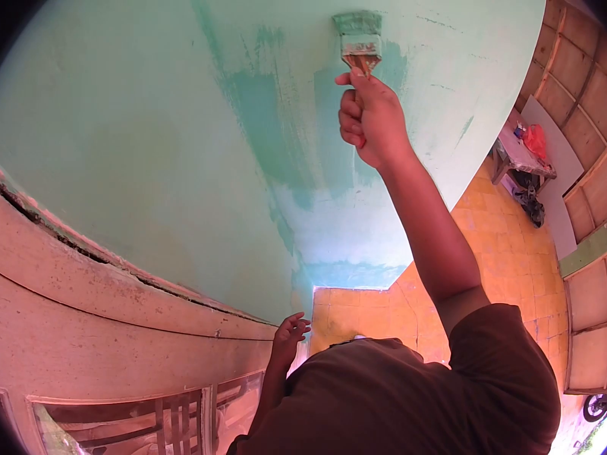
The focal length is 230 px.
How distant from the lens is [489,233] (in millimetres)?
1530

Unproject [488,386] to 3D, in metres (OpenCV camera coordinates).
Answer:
(0.167, 0.142, 0.121)

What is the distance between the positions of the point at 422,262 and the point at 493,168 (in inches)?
89.94

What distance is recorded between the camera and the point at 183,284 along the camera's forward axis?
0.859 ft

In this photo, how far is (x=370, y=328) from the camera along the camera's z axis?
1370mm

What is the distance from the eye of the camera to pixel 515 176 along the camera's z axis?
1861 millimetres

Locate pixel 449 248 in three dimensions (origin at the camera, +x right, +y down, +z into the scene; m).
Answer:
(0.183, 0.025, 0.251)

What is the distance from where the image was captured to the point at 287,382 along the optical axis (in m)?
0.436

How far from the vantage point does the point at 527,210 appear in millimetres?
1436

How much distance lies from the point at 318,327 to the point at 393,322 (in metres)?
0.503

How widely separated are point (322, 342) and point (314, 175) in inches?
46.25

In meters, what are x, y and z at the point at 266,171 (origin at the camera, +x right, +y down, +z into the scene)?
(-0.088, -0.132, 0.537)

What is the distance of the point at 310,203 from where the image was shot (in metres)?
0.649

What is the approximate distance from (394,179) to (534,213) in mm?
2398

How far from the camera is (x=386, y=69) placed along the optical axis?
0.911ft

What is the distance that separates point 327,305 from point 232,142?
1306 millimetres

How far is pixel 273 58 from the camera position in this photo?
284 mm
